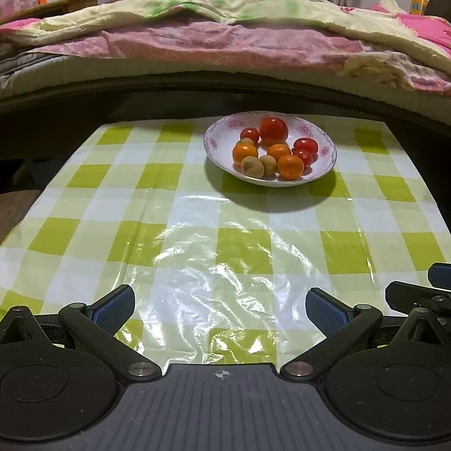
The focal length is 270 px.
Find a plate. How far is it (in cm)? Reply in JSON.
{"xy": [221, 136], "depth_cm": 37.7}
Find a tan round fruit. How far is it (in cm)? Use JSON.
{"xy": [251, 166], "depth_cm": 30.6}
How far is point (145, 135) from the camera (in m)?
0.42
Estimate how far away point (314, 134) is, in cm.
37.0
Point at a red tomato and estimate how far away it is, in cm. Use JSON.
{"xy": [307, 144], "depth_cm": 34.1}
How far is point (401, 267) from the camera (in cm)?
24.4
